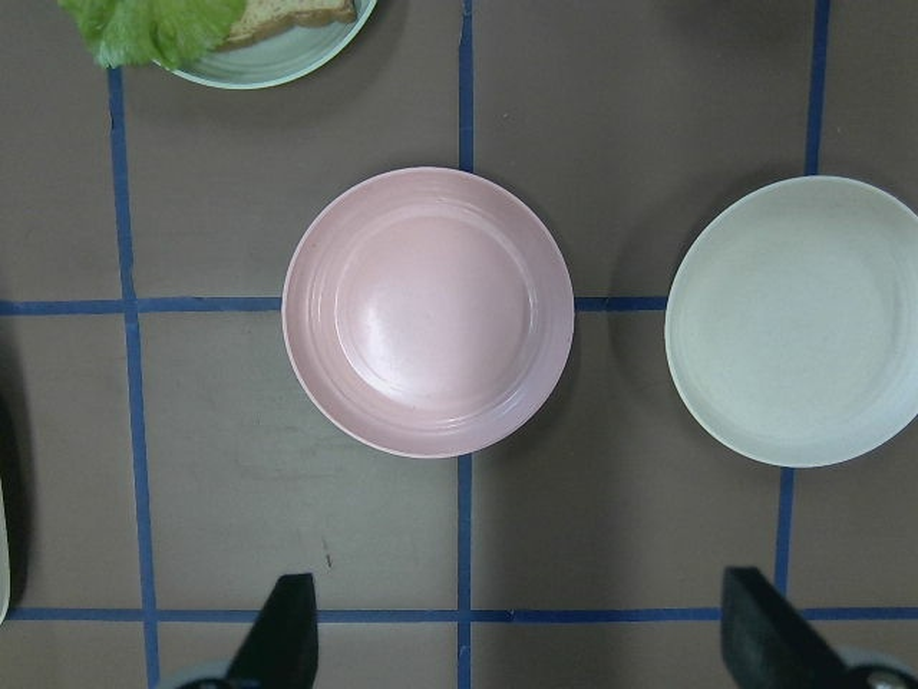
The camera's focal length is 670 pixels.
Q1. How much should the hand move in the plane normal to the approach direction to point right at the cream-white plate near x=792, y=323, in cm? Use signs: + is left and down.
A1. [-22.2, -3.8]

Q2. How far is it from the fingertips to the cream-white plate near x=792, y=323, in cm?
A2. 39.5

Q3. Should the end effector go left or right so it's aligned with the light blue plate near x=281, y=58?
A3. left

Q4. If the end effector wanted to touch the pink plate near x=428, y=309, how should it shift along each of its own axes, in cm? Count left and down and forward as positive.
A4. [+4.0, -4.8, +32.8]

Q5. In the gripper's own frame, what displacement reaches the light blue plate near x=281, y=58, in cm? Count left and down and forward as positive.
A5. [+13.8, -21.9, +31.6]

